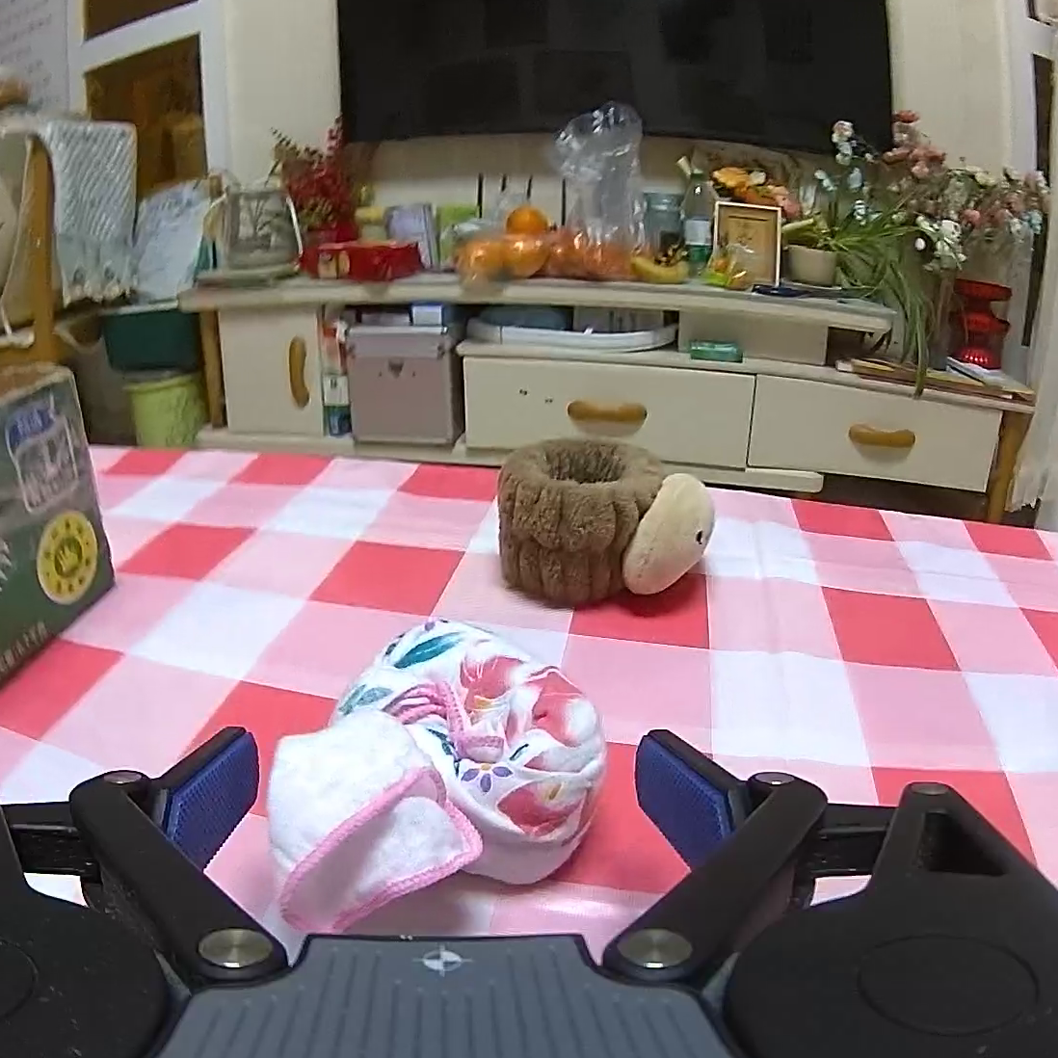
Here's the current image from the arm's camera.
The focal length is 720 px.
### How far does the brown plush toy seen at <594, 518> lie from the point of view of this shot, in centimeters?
25.0

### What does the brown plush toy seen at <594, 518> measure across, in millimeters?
80

